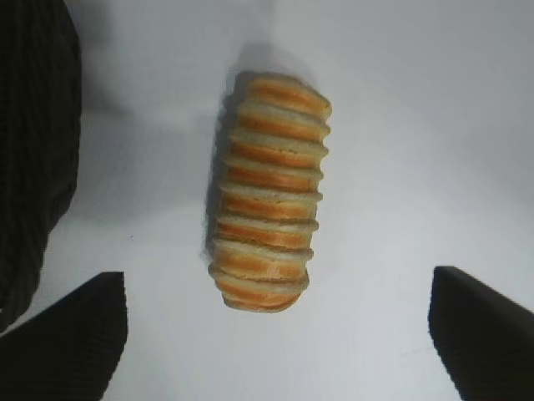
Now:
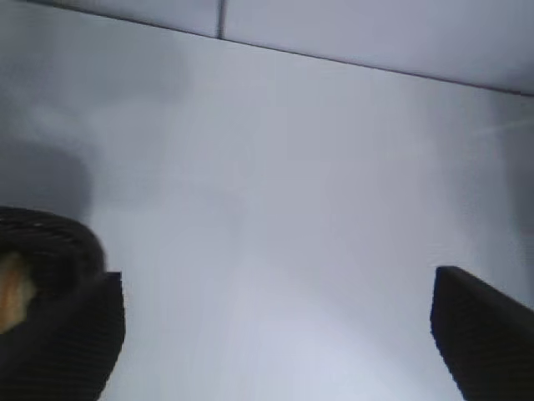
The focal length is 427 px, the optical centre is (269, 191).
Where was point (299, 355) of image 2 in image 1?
[382, 139]
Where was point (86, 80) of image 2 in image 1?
out of view
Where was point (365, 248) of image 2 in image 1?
out of view
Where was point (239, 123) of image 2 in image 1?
out of view
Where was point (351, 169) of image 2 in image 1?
out of view
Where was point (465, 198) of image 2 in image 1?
out of view
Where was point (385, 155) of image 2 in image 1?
out of view
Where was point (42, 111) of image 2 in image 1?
out of view
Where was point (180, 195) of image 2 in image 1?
out of view
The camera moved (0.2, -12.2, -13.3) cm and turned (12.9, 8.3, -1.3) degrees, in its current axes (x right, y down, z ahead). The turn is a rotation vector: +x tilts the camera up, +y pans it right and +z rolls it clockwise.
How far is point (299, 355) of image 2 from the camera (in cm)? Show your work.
Same point in image 1: (382, 139)
Lens distortion: small
Corrected for the turn = (382, 139) rotated by (-12.9, -8.3, 1.3) degrees = (318, 238)
Shift in y = 238 - 355 = -117 px
Pixels from centre = 238 - 191 = 47 px
Depth = (focal length · move down - pixels from centre · move ahead) / shift = (427 · (-12.2) - 47 · (-13.3)) / (-117) = (-5209.4 - (-625.1)) / (-117) = -4584.3 / (-117) = 39.2 cm
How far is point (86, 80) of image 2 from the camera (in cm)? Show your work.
Same point in image 1: out of view, so can't triangulate
Estimated depth ≈ 40.0 cm
